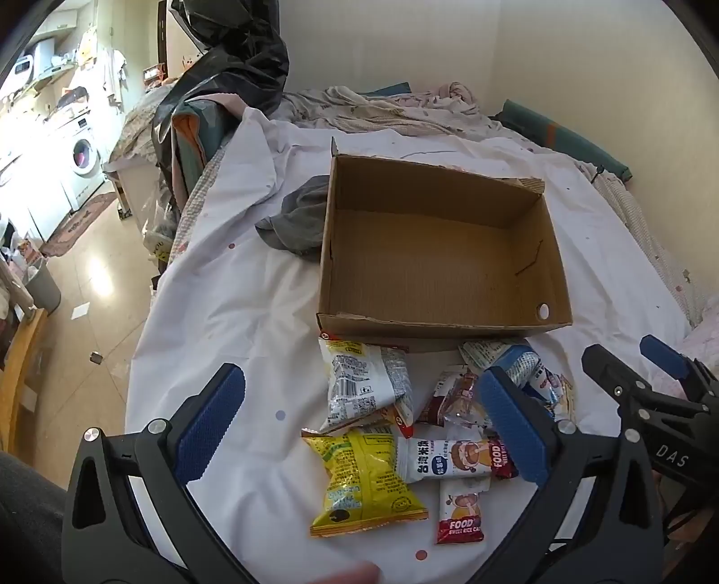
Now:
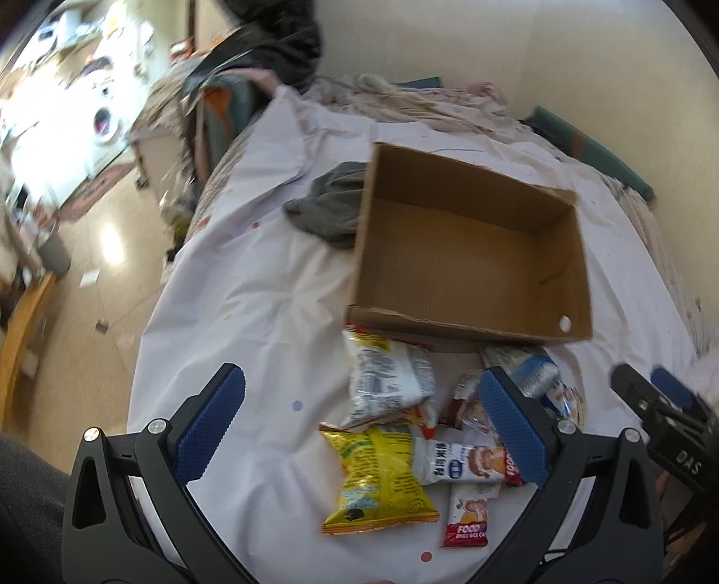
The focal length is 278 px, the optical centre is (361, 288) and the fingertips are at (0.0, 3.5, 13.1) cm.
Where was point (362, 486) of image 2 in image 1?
[344, 487]
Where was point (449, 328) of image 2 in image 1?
[420, 327]
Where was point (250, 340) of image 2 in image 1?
[232, 356]
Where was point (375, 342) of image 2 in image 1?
[349, 348]
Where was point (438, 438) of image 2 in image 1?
[420, 436]
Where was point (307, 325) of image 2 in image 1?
[285, 337]
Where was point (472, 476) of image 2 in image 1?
[457, 471]
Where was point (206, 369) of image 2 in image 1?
[193, 386]
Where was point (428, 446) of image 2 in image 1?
[410, 444]
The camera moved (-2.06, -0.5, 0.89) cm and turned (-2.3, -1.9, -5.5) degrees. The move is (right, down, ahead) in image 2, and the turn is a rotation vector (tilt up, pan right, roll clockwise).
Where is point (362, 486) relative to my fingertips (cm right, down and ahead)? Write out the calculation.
Same point in image 1: (344, 487)
Lens distortion: too large to triangulate
Depth by eye ≈ 15.9 cm
Right of the camera ≈ 0.1 cm
Down from the camera ≈ 13.9 cm
Offset = (right, down, depth) − fingertips = (0.1, 13.9, 15.9) − (0.0, 3.5, 13.1) = (0.1, 10.4, 2.8) cm
Is that point where the fingertips would close? no
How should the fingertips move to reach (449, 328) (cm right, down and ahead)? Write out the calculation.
Same point in image 1: (420, 327)
Lens distortion: too large to triangulate
Depth by eye ≈ 22.9 cm
Right of the camera ≈ 7.6 cm
Down from the camera ≈ 3.5 cm
Offset = (right, down, depth) − fingertips = (7.6, 3.5, 22.9) − (0.0, 3.5, 13.1) = (7.6, 0.0, 9.8) cm
Is that point where the fingertips would close? no
